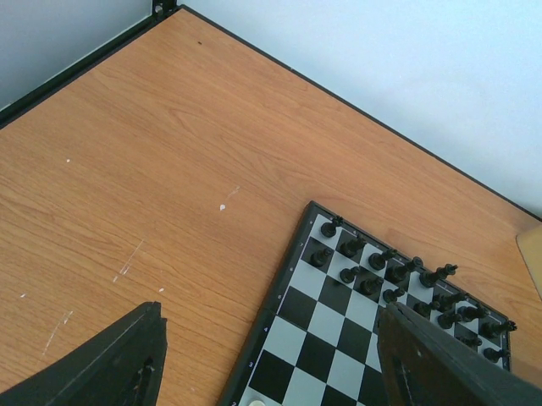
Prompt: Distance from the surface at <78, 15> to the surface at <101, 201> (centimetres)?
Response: 27.7

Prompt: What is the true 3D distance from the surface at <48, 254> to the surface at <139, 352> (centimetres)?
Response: 24.6

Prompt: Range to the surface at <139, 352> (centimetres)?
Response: 8.6

